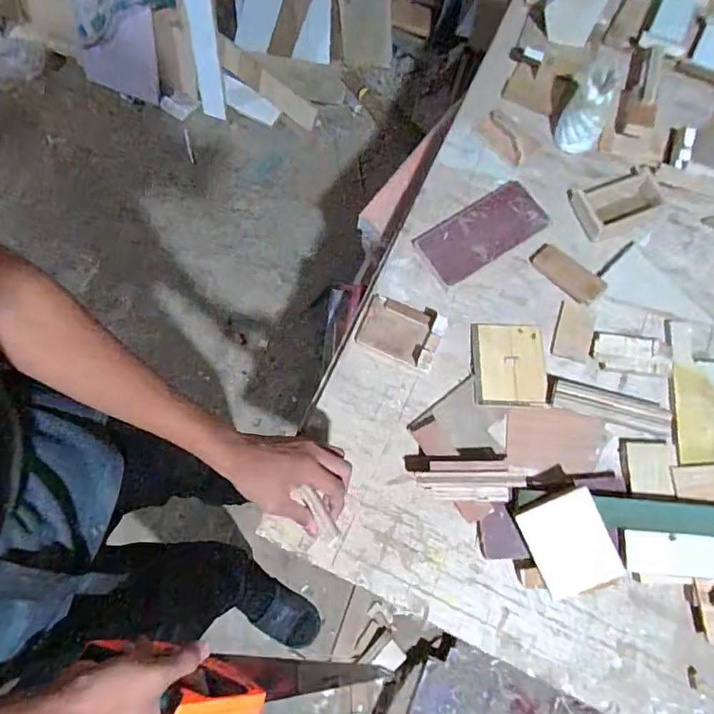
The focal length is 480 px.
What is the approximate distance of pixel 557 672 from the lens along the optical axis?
59.6cm

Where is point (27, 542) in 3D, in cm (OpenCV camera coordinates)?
(-27.0, 15.2, 39.4)

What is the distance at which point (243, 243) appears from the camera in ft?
5.32

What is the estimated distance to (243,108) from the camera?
173.3 centimetres

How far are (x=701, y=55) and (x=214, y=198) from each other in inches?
54.13

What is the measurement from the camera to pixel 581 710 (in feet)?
3.57

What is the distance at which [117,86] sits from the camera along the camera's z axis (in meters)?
1.84

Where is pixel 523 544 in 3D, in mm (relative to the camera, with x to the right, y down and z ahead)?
(210, 237, 609)

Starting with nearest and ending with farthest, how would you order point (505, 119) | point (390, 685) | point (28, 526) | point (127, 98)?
point (28, 526) → point (505, 119) → point (390, 685) → point (127, 98)

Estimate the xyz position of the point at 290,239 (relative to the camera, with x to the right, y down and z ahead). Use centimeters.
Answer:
(-22.2, -39.4, 161.5)

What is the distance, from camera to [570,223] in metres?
0.73

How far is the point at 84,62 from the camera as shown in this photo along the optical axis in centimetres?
183.8

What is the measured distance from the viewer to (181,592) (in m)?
1.23

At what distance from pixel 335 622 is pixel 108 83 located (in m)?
2.05

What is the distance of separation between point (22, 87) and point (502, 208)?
2208 mm

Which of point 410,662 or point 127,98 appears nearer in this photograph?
point 410,662

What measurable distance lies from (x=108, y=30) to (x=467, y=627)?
2.11 m

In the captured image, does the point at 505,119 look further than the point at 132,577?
No

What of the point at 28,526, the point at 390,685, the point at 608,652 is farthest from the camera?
the point at 390,685

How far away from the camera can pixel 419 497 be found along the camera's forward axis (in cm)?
65.4

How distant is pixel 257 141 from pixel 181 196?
1.084 feet

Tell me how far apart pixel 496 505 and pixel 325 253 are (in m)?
1.13

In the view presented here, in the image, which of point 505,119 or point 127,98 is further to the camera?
point 127,98
